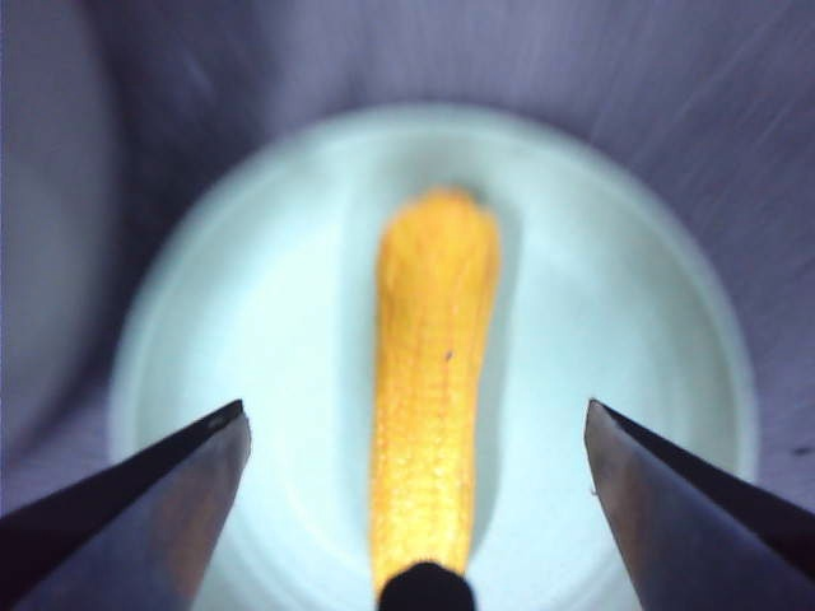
Give the vector from the gripper fingertips to the short glossy yellow-orange corn cob in cm, in the camera frame with x right, y down, z forward. -> (0.7, -4.2, 3.6)
